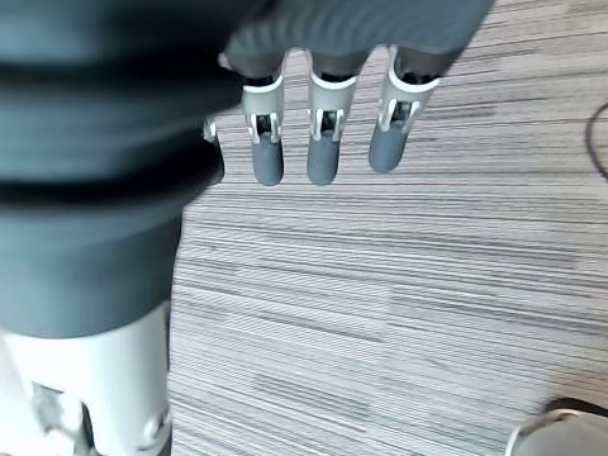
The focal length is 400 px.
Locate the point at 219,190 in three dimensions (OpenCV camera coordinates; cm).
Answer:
(-19.3, -8.6, 91.0)

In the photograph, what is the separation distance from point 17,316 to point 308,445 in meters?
0.660

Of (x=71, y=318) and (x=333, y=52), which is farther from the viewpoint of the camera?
(x=333, y=52)

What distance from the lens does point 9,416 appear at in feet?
2.215

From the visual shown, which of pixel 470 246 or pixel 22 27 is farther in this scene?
pixel 470 246

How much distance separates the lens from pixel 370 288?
0.706m

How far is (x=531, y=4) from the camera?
83.8cm

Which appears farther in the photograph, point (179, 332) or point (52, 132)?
point (179, 332)

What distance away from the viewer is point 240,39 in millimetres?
75

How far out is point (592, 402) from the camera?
1.831 feet

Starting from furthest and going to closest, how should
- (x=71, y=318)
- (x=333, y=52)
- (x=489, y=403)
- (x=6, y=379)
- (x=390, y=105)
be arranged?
(x=6, y=379) → (x=489, y=403) → (x=390, y=105) → (x=333, y=52) → (x=71, y=318)

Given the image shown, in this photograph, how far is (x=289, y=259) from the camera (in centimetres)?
77.9

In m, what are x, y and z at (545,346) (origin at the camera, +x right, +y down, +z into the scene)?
(0.331, 0.167, 0.599)

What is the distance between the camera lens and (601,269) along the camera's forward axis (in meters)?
0.620

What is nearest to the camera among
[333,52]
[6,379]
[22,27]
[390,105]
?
[22,27]

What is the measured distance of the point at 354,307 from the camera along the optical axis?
27.63 inches

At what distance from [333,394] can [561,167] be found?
503 mm

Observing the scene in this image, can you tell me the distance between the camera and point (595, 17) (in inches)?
30.75

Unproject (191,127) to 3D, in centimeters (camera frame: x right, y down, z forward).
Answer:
(-1.8, -1.6, 6.5)

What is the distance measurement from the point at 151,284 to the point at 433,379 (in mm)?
628

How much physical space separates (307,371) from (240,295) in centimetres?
20.0

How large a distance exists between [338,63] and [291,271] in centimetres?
65.6

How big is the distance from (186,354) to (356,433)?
352 millimetres
